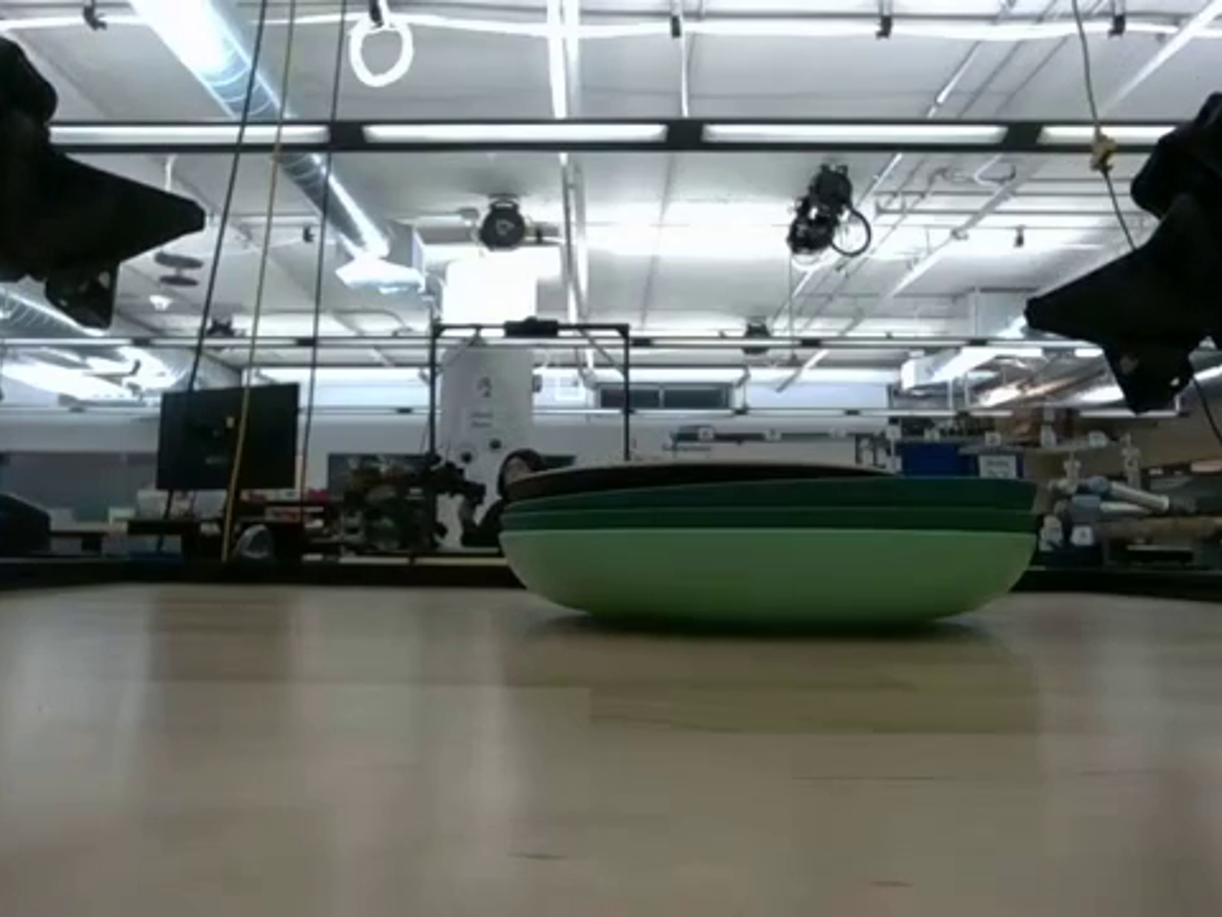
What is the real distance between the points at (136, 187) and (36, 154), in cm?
4.1
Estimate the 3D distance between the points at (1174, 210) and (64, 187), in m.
0.506
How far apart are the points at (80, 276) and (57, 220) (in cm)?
4.3
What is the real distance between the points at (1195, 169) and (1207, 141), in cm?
1.3
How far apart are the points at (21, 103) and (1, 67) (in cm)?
2.2
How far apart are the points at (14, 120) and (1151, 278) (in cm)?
51.4
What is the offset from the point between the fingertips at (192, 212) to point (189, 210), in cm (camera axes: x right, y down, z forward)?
0.1, 0.0, -0.6
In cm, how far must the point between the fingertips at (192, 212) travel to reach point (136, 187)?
2.5
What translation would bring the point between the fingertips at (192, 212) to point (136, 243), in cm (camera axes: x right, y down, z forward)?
-2.6, 1.5, -0.2
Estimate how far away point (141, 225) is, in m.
0.388
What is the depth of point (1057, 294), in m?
0.394
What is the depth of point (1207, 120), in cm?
39.2
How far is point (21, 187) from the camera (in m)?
0.368
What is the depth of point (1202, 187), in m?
0.402
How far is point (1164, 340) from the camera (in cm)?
39.5
